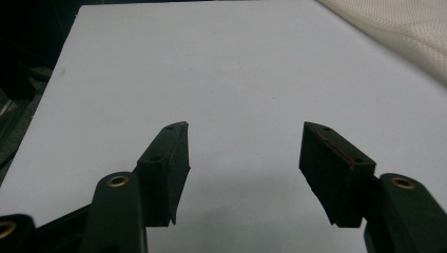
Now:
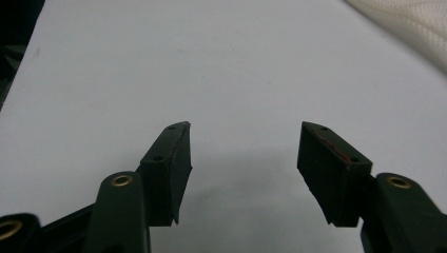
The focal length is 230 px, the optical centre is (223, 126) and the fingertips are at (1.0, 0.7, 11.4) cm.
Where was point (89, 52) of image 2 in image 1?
[107, 71]
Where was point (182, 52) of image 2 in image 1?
[192, 70]
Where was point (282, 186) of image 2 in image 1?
[285, 193]
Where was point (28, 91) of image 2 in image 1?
[53, 106]
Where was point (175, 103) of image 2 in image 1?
[183, 116]
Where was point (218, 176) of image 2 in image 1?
[224, 184]
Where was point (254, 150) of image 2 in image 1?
[259, 160]
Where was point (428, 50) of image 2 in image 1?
[429, 65]
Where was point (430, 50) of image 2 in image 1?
[431, 65]
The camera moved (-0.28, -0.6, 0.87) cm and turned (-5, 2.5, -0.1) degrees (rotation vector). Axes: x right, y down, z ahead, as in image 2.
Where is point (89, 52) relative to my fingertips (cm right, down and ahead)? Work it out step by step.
In image 1: (107, 71)
Lens distortion: small
Without the rotation = (107, 71) rotated by (5, -2.5, 0.1) degrees = (91, 47)
Disparity in y = 47 − 52 = -5 px, too small to triangulate
Estimated depth ≈ 18.4 cm
Right of the camera ≈ -10.9 cm
Down from the camera ≈ -6.0 cm
Offset = (right, down, depth) − fingertips = (-10.9, -6.0, 18.4) − (1.0, 0.7, 11.4) = (-11.9, -6.7, 7.0) cm
Between the fingers? no
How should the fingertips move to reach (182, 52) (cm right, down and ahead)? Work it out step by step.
In image 1: (192, 70)
Lens distortion: small
Without the rotation = (192, 70) rotated by (5, -2.5, 0.1) degrees = (181, 48)
Disparity in y = 48 − 52 = -4 px, too small to triangulate
Estimated depth ≈ 19.5 cm
Right of the camera = (x − centre x) × depth ÷ focal length = (182 − 223) × 19.5 ÷ 230 = -3.5 cm
Down from the camera = (y − centre y) × depth ÷ focal length = (52 − 126) × 19.5 ÷ 230 = -6.3 cm
Offset = (right, down, depth) − fingertips = (-3.5, -6.3, 19.5) − (1.0, 0.7, 11.4) = (-4.5, -7.0, 8.1) cm
Between the fingers? no
